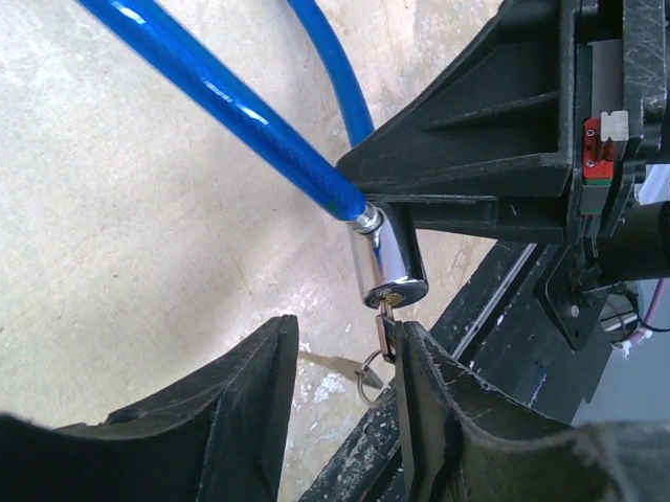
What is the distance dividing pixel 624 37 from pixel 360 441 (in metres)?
0.213

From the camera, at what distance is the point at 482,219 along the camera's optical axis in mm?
170

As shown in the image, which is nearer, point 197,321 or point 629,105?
point 629,105

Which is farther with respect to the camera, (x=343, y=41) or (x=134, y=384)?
(x=343, y=41)

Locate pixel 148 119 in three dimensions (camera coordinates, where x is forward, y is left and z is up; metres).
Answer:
(0.201, 0.081, 0.057)

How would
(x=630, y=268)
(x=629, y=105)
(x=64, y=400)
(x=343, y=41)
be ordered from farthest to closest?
(x=630, y=268), (x=343, y=41), (x=64, y=400), (x=629, y=105)

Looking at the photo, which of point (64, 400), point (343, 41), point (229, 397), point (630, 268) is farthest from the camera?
point (630, 268)

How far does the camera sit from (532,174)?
0.415 feet

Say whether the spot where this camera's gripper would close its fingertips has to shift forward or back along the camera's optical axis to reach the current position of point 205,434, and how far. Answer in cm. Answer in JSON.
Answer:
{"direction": "back", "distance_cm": 8.2}

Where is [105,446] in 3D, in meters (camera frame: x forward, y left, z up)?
(0.044, 0.022, -0.018)

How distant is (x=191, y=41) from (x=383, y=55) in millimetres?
205

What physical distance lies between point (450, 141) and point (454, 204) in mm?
30

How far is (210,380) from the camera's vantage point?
0.300ft

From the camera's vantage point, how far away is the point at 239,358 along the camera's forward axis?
104mm

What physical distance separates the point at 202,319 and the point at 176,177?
0.211ft

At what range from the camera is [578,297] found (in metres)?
0.355

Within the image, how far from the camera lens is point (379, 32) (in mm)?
284

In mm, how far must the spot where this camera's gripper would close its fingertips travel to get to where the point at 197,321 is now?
84

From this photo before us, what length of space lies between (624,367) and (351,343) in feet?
1.001

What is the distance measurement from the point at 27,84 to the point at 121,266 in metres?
0.077

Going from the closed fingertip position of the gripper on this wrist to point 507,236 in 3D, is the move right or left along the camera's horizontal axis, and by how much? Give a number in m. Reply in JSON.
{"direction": "right", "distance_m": 0.066}

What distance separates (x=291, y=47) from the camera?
24.6 centimetres

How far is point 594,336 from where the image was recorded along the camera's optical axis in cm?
36.8

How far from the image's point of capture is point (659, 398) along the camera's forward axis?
0.425m

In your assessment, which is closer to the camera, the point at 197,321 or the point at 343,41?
the point at 197,321

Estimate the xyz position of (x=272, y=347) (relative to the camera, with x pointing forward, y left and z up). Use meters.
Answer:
(0.112, 0.015, -0.024)

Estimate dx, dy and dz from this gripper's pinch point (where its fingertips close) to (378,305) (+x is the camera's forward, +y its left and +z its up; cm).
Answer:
(0.7, -1.2, 0.7)
